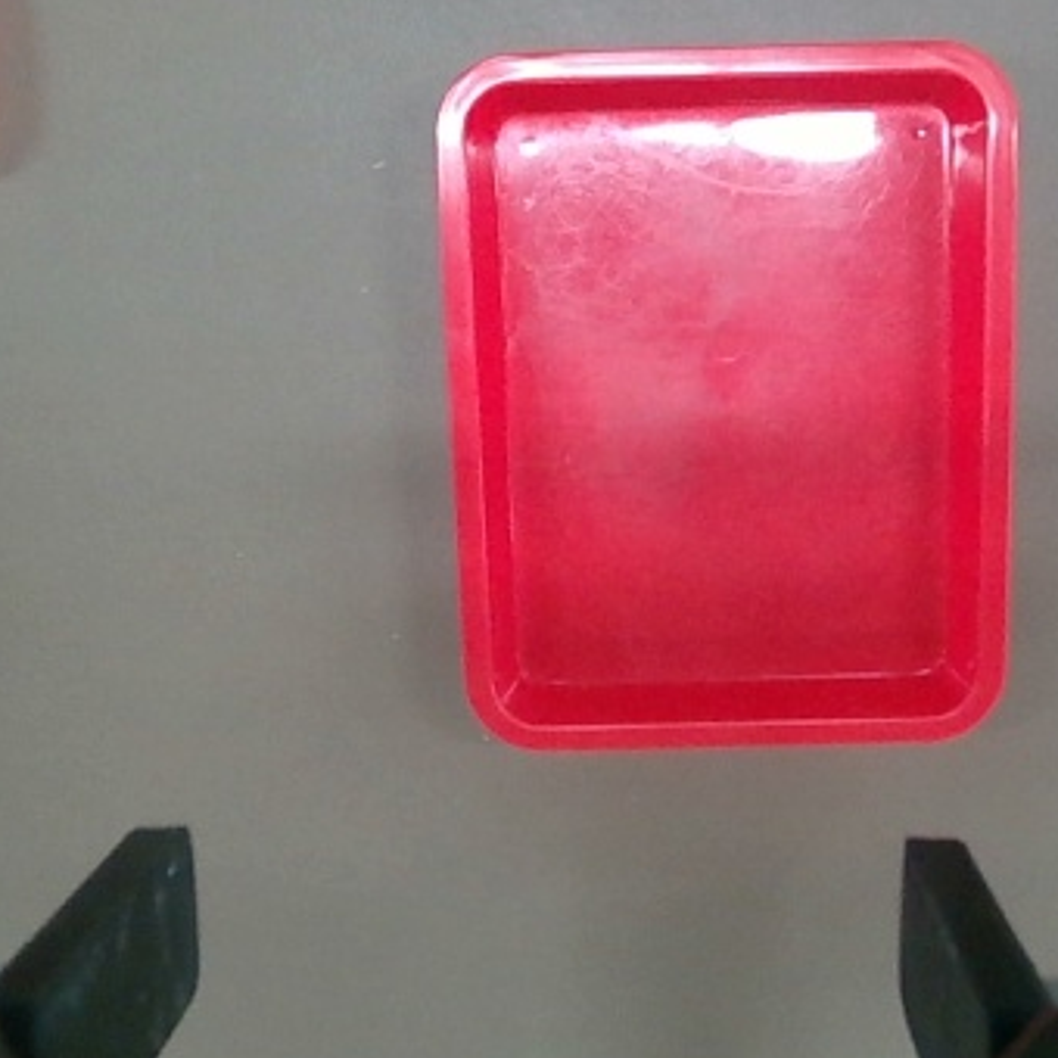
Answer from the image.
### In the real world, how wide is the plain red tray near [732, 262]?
26.1 cm

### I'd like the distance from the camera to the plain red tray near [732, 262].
58.3 cm

